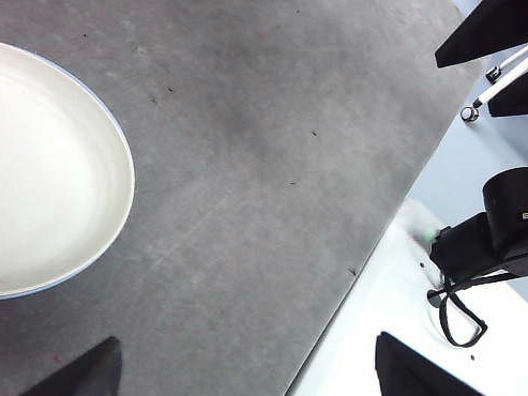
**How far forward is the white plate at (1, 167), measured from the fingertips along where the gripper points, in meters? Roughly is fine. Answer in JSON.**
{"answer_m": 0.23}

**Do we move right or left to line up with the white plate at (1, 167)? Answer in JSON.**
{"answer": "left"}

